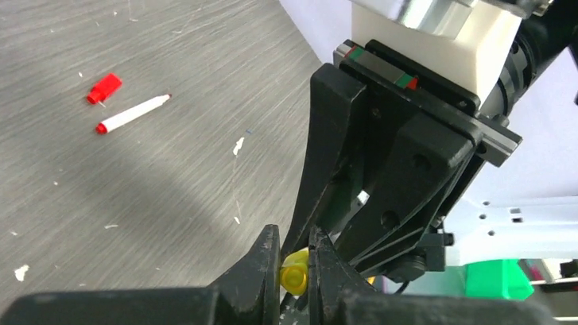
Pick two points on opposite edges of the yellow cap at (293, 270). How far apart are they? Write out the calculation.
True span ≈ 1.7 cm
Edge pixels: (293, 295), (294, 252)
Span in the image = √((294 − 293)² + (295 − 252)²) = 43 px
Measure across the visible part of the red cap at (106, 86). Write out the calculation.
True span ≈ 3.5 cm
Edge pixels: (88, 102), (118, 77)
Span in the image = √((118 − 88)² + (102 − 77)²) = 39 px
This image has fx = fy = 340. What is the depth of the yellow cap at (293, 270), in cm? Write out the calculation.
Depth = focal length × true span / span in the image = 340 × 1.7 / 43 = 13.4 cm
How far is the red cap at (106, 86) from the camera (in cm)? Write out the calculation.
Depth = focal length × true span / span in the image = 340 × 3.5 / 39 = 30.5 cm
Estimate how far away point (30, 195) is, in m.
0.24
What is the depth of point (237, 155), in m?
0.39
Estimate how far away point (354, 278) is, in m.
0.09
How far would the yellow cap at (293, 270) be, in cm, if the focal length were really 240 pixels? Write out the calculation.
Depth = focal length × true span / span in the image = 240 × 1.7 / 43 = 9.5 cm
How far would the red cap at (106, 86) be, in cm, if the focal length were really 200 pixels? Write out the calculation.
Depth = focal length × true span / span in the image = 200 × 3.5 / 39 = 17.9 cm
